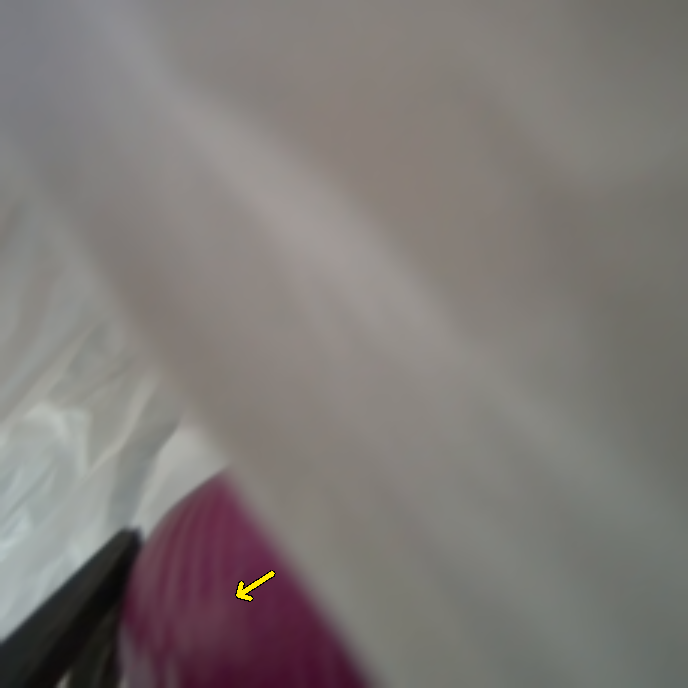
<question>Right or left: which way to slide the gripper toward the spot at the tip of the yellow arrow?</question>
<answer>That's left.</answer>
